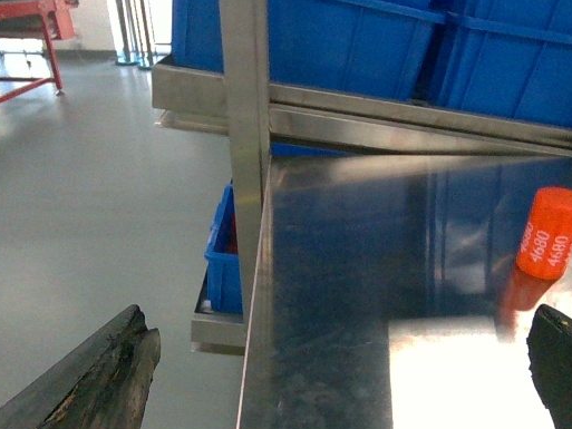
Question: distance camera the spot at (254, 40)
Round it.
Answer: Roughly 0.65 m.

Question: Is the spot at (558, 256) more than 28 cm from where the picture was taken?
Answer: Yes.

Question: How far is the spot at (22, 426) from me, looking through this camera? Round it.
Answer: Roughly 0.06 m.

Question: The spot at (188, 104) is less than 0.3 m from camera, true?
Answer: No.

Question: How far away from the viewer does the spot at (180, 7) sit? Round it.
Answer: Roughly 0.75 m.

